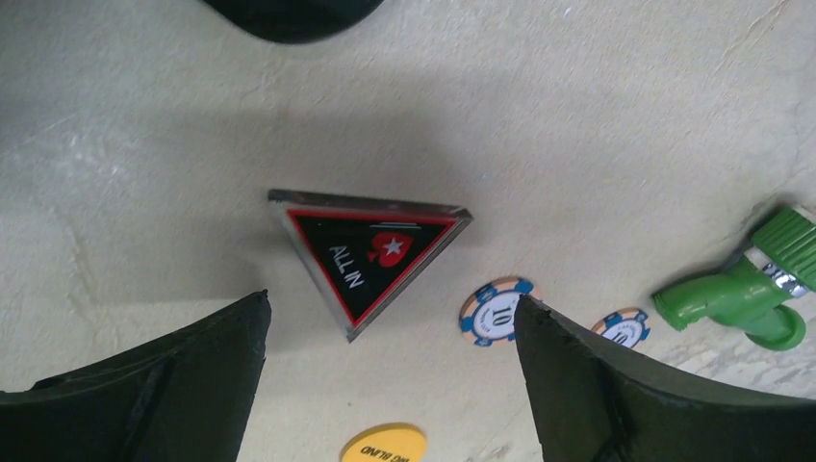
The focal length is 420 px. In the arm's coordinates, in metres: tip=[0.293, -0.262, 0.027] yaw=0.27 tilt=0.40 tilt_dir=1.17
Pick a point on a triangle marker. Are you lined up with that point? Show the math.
Triangle marker: at (367, 241)
Going straight down, the gripper lands at: (385, 284)
Error right in the image ~ -0.007 m
Error up in the image ~ 0.021 m
Image right, in the arm's axes = (cos(yaw), sin(yaw)) = (cos(0.27), sin(0.27)) = (0.964, 0.267)
Image up, in the arm's axes = (-sin(yaw), cos(yaw)) = (-0.267, 0.964)
Move = error right * image right + error up * image up = -0.007 * (0.964, 0.267) + 0.021 * (-0.267, 0.964) = (-0.012, 0.018) m
Goal = tip + move = (0.293, -0.262) + (-0.012, 0.018) = (0.281, -0.244) m
Length of the move = sqrt((-0.012)**2 + 0.018**2) = 0.022 m
Lined up (within 0.02 m)? 0.022 >= 0.02, so no
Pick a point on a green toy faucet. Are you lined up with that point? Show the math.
Green toy faucet: at (740, 295)
Going straight down, the gripper lands at: (385, 284)
Error right in the image ~ 0.172 m
Error up in the image ~ -0.028 m
Image right, in the arm's axes = (cos(yaw), sin(yaw)) = (cos(0.27), sin(0.27)) = (0.964, 0.267)
Image up, in the arm's axes = (-sin(yaw), cos(yaw)) = (-0.267, 0.964)
Move = error right * image right + error up * image up = 0.172 * (0.964, 0.267) + (-0.028) * (-0.267, 0.964) = (0.173, 0.019) m
Goal = tip + move = (0.293, -0.262) + (0.173, 0.019) = (0.466, -0.243) m
Length of the move = sqrt(0.173**2 + 0.019**2) = 0.174 m
Lined up (within 0.02 m)? 0.174 >= 0.02, so no
